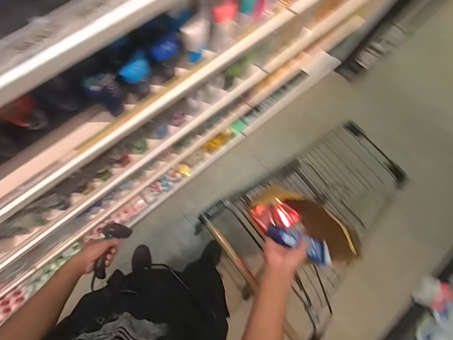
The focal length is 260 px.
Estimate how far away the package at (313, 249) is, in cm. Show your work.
Edges: (267, 226), (331, 259)
Physical size ≈ 19.7 cm
Size in the image = √((331 − 267)² + (259 − 226)²) = 72 px
Depth = focal length × physical size / size in the image = 260 × 19.7 / 72 = 71.1 cm
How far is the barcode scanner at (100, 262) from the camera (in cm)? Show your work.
Edges: (125, 225), (94, 277)
Physical size ≈ 19.1 cm
Size in the image = √((125 − 94)² + (277 − 225)²) = 61 px
Depth = focal length × physical size / size in the image = 260 × 19.1 / 61 = 81.4 cm
